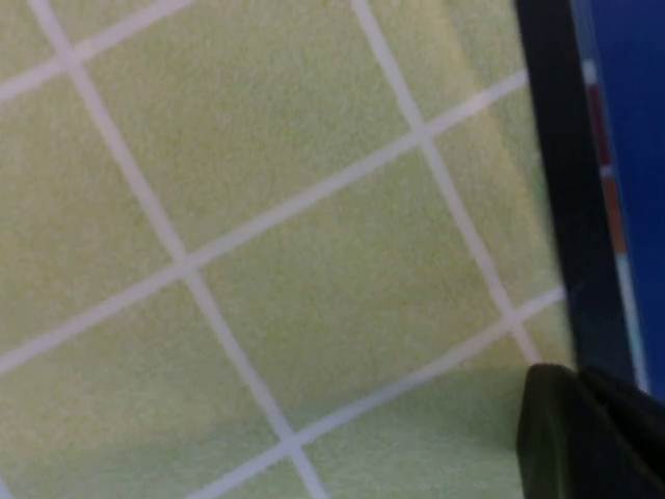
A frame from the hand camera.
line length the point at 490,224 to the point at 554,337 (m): 0.028
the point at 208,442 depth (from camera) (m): 0.129
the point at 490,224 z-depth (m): 0.133
